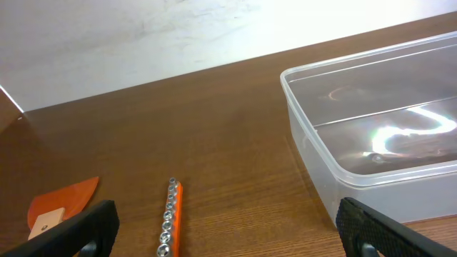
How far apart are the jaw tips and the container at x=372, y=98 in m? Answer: The distance separating the container from the fingertips is 0.316 m.
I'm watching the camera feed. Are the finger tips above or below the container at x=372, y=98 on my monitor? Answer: In the picture, the finger tips are below the container at x=372, y=98.
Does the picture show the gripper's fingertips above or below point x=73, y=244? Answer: The gripper's fingertips appear above point x=73, y=244 in the picture.
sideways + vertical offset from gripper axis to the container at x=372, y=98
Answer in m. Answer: Aligning the claw with the container at x=372, y=98 in gripper coordinates takes 0.202 m right and 0.033 m down.
